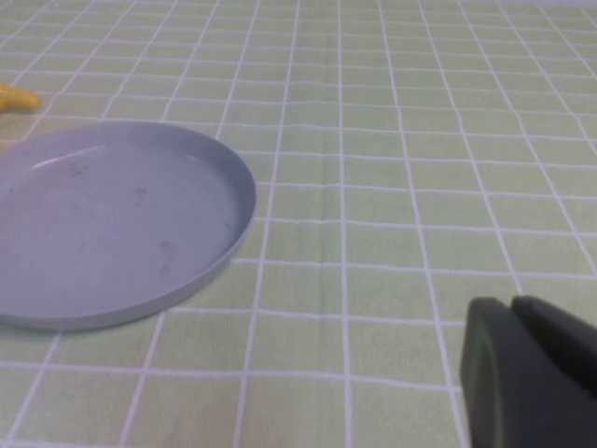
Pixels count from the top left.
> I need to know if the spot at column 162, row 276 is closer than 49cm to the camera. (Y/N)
Y
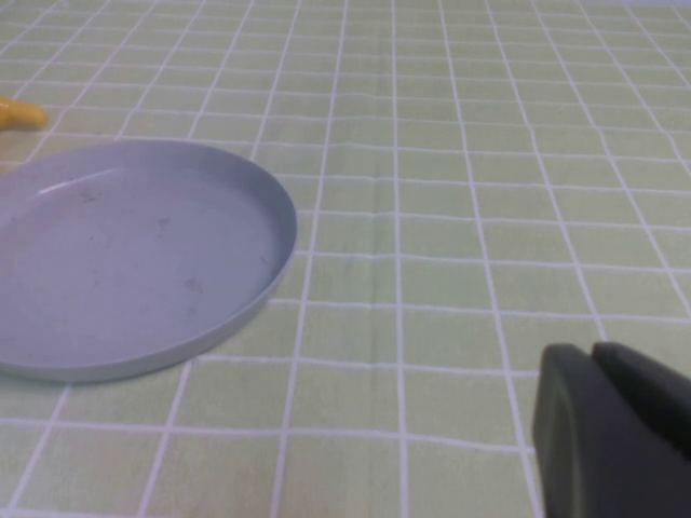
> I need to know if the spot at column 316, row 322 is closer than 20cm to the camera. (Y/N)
N
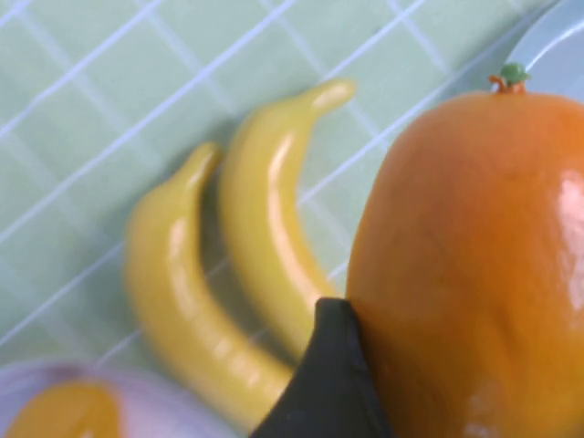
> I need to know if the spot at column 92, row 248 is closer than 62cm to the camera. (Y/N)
Y
